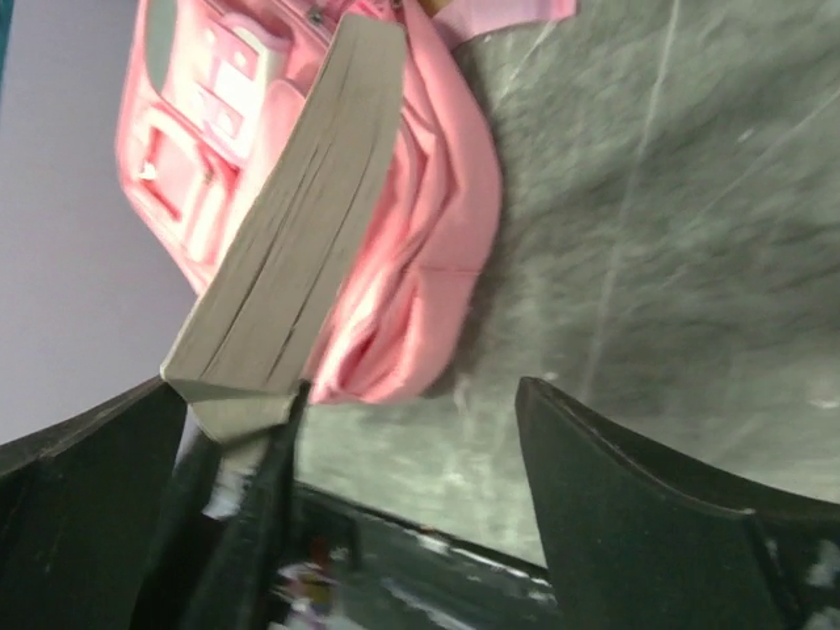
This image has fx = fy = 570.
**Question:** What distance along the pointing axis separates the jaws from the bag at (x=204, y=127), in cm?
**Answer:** approx. 38.0 cm

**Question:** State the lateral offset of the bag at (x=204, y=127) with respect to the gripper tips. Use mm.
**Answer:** 148 mm to the left

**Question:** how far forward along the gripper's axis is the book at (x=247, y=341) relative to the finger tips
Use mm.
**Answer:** approx. 12 mm

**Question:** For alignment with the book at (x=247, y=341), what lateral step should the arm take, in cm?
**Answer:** 2.8 cm to the left

